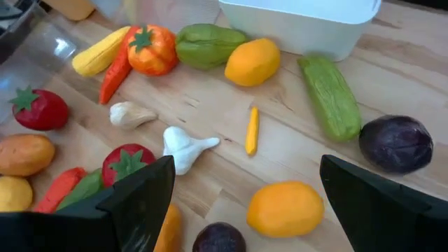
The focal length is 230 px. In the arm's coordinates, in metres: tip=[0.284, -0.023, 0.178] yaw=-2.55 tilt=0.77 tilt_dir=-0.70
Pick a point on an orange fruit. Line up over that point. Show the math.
Orange fruit: pixel (285, 208)
Where the gripper would land: (272, 193)
Offset right in the picture ≈ 0.012 m
Offset up in the picture ≈ -0.015 m
Picture right, in the arm's axes = (cos(yaw), sin(yaw)) = (cos(-2.55), sin(-2.55)) = (-0.830, -0.558)
Picture up, in the arm's axes = (-sin(yaw), cos(yaw)) = (0.558, -0.830)
Move = offset right × picture right + offset up × picture up = 0.012 × (-0.830, -0.558) + (-0.015) × (0.558, -0.830) = (-0.018, 0.006) m
Goal = tip + move = (0.284, -0.023) + (-0.018, 0.006) = (0.266, -0.017) m
Length of the move = √((-0.018)² + 0.006²) = 0.019 m
Lined up before moving (within 0.02 m)? 0.019 < 0.02, so yes
